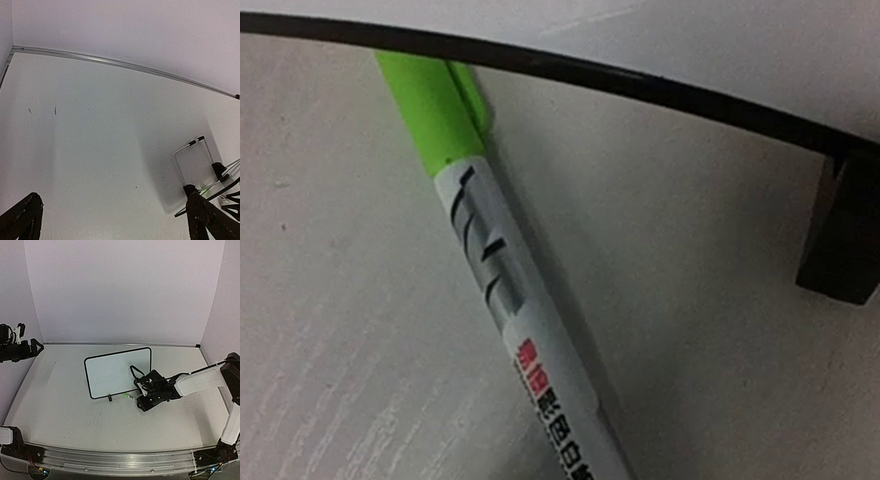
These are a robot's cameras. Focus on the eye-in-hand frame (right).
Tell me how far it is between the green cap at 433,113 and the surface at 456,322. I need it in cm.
3.8 cm
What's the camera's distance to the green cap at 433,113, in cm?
10.2 cm
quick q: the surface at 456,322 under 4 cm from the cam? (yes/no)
No
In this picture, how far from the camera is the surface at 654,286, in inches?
3.9 in
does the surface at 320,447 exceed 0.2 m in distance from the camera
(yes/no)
No
